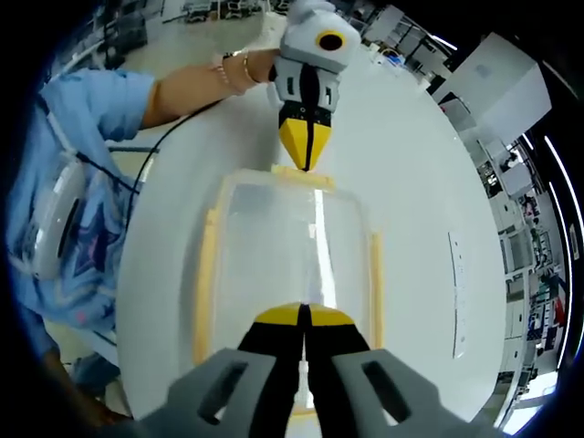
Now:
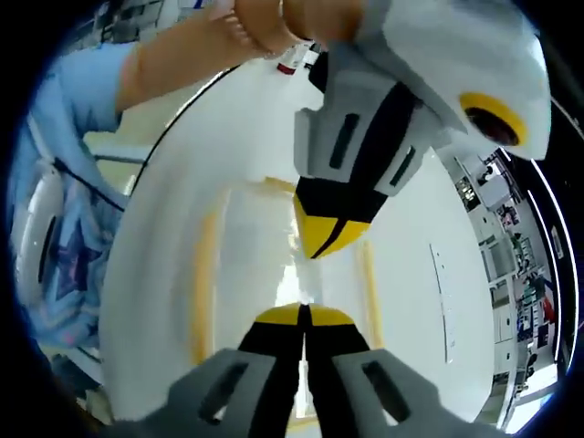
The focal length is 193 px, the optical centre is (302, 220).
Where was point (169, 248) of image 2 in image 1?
[175, 241]
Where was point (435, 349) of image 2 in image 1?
[444, 345]
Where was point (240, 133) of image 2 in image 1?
[248, 117]
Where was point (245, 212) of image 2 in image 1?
[251, 200]
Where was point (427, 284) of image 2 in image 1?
[442, 276]
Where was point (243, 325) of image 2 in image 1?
[247, 316]
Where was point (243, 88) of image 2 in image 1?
hidden
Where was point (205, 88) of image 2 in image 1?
hidden
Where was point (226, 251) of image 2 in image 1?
[232, 242]
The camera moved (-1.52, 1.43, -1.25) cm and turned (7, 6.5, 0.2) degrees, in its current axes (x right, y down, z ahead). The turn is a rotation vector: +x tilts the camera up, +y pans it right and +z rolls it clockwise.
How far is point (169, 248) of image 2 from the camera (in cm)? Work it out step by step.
In image 1: (175, 241)
Lens distortion: too large to triangulate
Depth ~ 16.9 cm
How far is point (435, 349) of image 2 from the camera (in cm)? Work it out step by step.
In image 1: (444, 345)
Lens distortion: too large to triangulate
Depth ~ 24.9 cm
